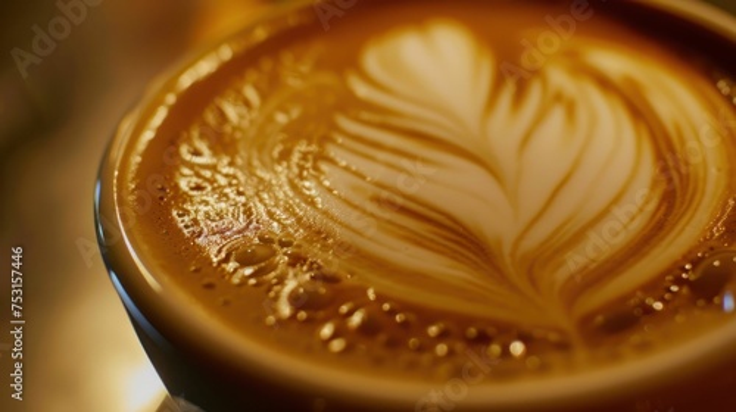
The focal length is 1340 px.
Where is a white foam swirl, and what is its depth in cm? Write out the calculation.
Pixel: (518, 174)
Opposite edges: (330, 168), (724, 186)
Apparent size = √((724 - 330)² + (186 - 168)²) = 394 px
Actual size ≈ 5.3 cm
Distance from the camera = focal length × actual size / apparent size = 1340 × 5.3 / 394 = 18.0 cm
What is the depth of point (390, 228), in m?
0.172
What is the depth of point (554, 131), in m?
0.190
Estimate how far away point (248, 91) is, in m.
0.205
